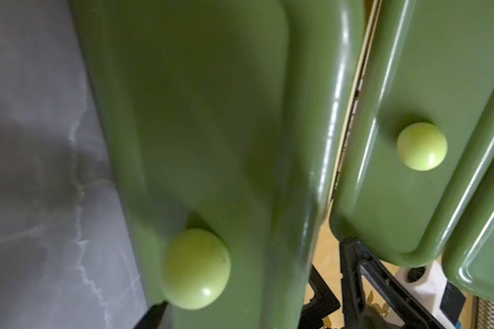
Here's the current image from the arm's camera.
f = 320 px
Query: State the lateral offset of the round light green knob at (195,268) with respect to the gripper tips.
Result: left: 0.019 m
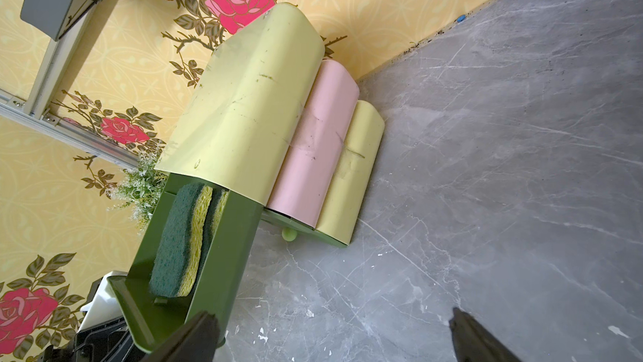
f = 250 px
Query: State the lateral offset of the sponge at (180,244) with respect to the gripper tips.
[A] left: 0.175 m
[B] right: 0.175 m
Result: A
